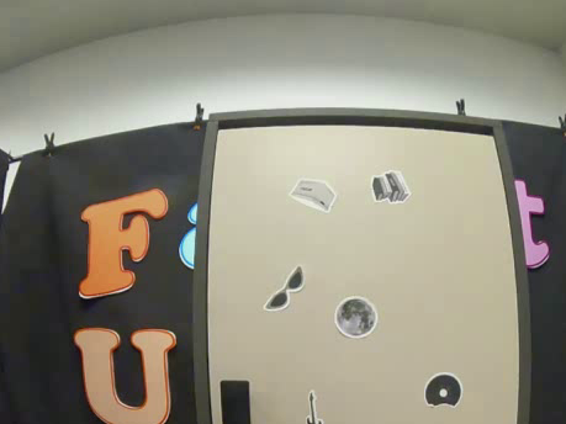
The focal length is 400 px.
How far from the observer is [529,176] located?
1081 millimetres

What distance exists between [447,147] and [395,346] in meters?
0.284

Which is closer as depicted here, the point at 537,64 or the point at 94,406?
the point at 94,406

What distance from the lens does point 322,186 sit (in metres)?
0.459

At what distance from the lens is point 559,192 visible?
3.435ft

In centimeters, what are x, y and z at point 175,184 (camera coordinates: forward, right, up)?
(109.3, -29.3, 9.9)

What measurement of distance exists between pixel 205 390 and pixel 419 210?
326mm

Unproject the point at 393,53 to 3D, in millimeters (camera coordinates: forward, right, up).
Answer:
(1449, 393, 746)

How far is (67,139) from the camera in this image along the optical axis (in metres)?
1.285

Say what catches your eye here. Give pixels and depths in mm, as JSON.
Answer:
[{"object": "tall shoe cabinet", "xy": [360, 229], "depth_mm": 434}]

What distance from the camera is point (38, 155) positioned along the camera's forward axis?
1.231 metres

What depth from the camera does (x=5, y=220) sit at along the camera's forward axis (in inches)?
43.07

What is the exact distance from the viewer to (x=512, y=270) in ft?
1.311

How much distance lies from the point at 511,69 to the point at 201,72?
1224 millimetres

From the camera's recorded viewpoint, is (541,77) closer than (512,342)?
No

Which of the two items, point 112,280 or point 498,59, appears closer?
point 112,280

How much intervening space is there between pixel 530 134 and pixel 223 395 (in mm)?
1283

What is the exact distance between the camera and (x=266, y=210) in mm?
453
